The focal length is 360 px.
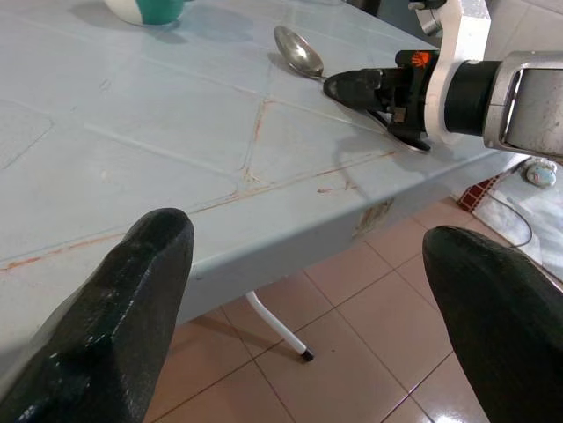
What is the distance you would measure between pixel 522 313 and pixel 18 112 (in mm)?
250

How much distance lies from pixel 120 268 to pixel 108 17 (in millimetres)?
355

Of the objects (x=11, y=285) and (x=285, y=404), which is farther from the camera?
(x=285, y=404)

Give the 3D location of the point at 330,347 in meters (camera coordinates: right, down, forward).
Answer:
(0.118, 0.358, 0.925)

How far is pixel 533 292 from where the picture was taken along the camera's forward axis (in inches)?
2.53

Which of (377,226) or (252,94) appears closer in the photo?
(377,226)

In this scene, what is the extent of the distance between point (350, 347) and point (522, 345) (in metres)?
0.945

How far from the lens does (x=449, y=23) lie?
212 millimetres

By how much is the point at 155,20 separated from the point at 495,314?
368 millimetres

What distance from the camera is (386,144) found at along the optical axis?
0.872ft

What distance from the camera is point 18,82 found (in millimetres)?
224

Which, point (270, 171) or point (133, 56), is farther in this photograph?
point (133, 56)

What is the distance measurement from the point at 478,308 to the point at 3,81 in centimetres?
28.0

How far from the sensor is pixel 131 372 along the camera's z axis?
62 millimetres

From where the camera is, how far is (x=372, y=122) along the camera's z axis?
0.943 feet

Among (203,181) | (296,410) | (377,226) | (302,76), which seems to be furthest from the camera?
(296,410)

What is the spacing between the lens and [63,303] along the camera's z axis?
6.3 centimetres

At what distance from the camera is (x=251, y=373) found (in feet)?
2.802

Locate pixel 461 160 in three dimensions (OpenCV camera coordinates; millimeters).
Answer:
(134, -37, 269)

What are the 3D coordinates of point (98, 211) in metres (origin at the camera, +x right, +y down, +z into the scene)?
(-0.084, 0.001, 0.160)

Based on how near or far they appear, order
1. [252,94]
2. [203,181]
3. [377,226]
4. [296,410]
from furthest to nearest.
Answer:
[296,410] → [252,94] → [377,226] → [203,181]

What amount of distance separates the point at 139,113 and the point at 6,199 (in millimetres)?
95

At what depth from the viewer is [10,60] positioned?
242 millimetres
